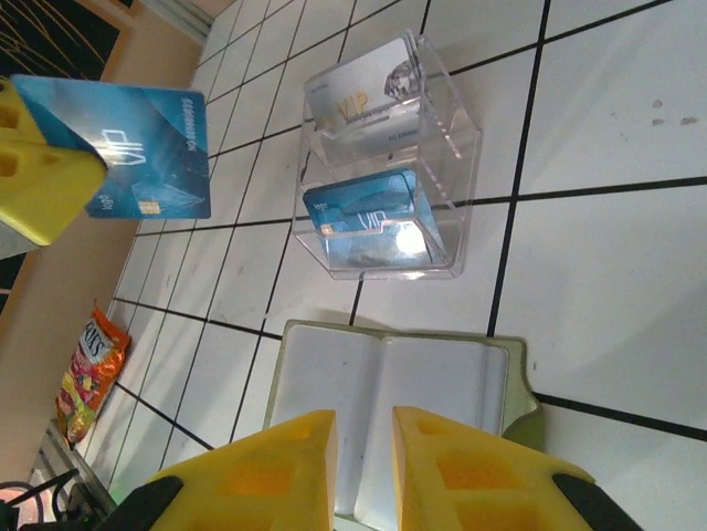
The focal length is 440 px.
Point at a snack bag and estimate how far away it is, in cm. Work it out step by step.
Position in the image: (94, 371)
Edges: (65, 434), (114, 324)
Size in pixels = sqrt((114 - 65)^2 + (434 - 324)^2) = 120 px
Physical size ≈ 14.6 cm
Distance from the camera = focal length * physical size / size in pixels = 440 * 14.6 / 120 = 53.5 cm
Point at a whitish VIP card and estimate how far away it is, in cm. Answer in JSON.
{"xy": [359, 94], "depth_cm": 26.4}
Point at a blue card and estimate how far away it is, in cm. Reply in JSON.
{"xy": [365, 221], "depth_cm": 25.9}
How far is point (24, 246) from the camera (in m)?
0.161
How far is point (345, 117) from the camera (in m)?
0.280
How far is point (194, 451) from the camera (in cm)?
36.8
